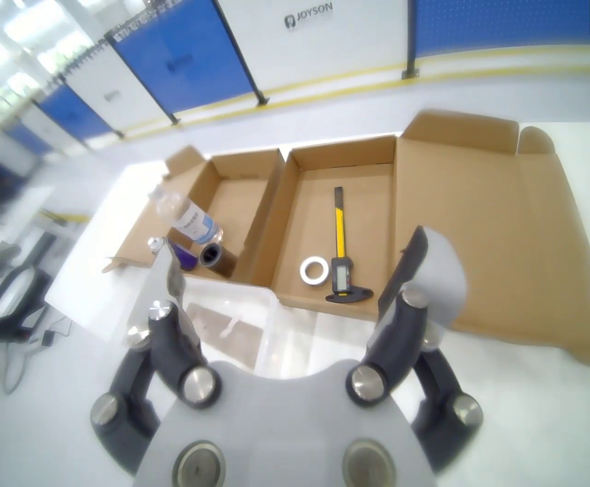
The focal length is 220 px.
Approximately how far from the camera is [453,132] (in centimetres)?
35.9

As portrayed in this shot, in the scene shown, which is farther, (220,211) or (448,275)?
(220,211)

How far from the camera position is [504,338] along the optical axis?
8.65 inches

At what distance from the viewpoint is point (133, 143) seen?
3.278 m

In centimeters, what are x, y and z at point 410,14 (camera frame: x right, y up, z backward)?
(88.7, 160.9, -146.4)

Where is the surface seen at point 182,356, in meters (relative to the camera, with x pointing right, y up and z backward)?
(-0.033, -0.038, -0.068)

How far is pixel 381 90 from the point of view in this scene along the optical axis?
73.03 inches

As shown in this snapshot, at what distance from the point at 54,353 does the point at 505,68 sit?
421.5cm

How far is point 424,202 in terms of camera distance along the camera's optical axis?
0.325 meters

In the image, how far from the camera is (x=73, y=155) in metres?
4.019

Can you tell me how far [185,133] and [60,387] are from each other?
107.95 inches

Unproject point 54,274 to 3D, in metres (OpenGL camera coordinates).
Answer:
(-2.416, -0.394, -2.161)

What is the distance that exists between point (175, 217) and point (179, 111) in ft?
11.032

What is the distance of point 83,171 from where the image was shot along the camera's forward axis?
3.476m

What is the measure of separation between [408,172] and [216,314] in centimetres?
42.8

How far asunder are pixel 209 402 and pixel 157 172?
2.973ft

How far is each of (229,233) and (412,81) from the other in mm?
2158

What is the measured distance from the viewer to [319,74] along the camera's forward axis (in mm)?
2074

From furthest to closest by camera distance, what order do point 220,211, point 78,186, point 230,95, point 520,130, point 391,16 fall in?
point 78,186 → point 230,95 → point 391,16 → point 220,211 → point 520,130

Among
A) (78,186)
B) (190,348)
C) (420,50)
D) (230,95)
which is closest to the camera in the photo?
(190,348)

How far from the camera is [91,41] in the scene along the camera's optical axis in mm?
2325

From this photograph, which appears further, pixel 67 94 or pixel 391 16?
pixel 67 94

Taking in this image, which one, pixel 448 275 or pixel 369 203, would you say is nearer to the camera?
pixel 448 275
